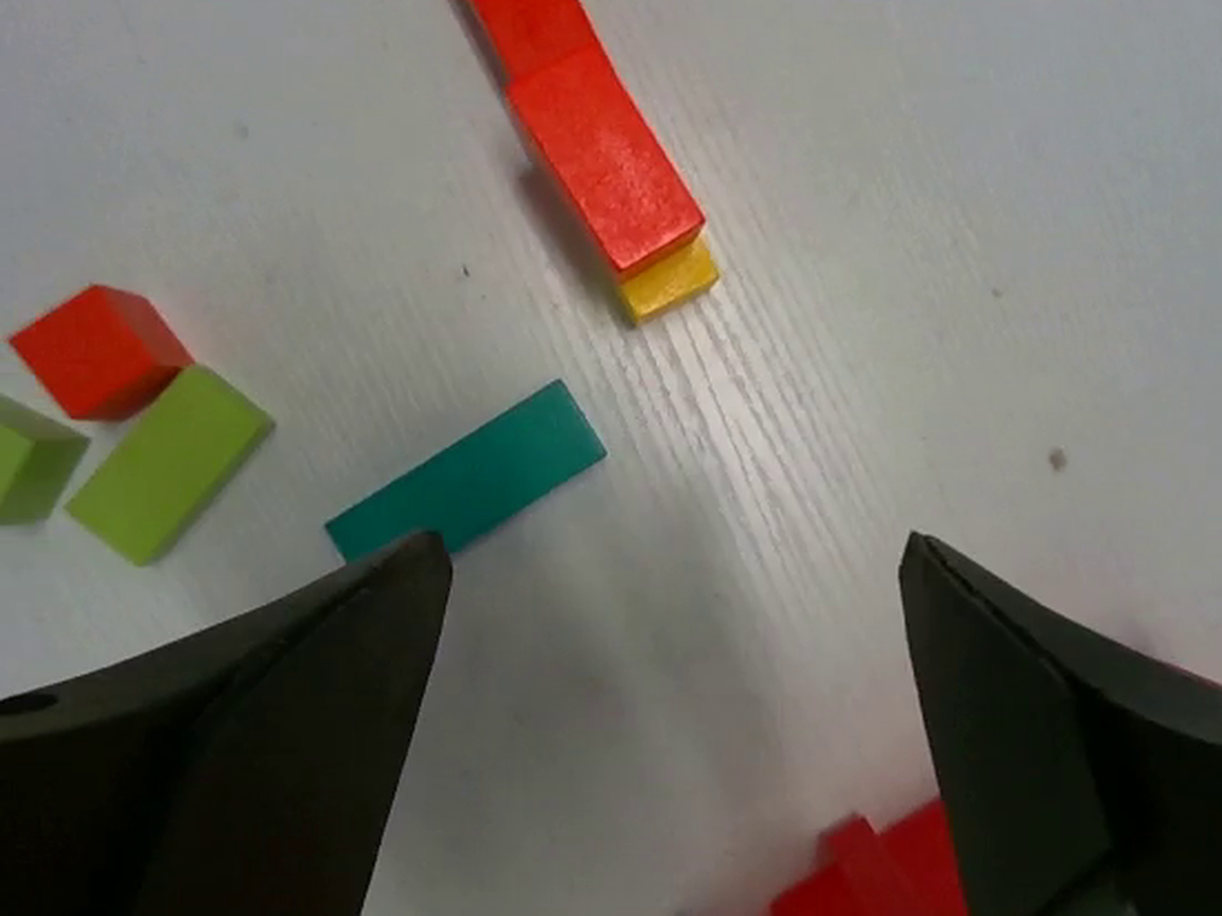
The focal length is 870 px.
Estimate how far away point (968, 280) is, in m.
0.264
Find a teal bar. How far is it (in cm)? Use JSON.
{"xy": [504, 466], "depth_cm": 23.6}
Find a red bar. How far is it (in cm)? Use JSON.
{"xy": [573, 107], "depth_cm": 19.9}
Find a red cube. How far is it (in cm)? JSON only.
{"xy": [105, 355], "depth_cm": 21.0}
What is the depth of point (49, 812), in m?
0.062
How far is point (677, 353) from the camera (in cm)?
25.3
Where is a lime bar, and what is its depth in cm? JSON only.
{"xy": [194, 435], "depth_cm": 22.4}
